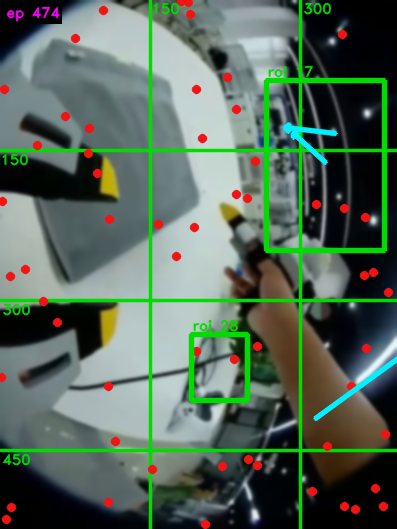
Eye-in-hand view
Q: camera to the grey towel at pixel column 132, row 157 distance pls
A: 24.2 cm.
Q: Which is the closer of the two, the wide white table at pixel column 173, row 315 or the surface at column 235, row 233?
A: The surface at column 235, row 233.
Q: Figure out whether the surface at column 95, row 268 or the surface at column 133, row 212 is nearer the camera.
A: The surface at column 95, row 268.
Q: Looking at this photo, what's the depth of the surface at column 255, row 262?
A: 24.6 cm.
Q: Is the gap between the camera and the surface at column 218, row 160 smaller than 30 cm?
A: No.
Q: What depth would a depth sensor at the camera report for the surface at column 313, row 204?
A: 498.0 cm.
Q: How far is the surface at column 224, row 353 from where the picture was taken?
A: 86.6 cm.
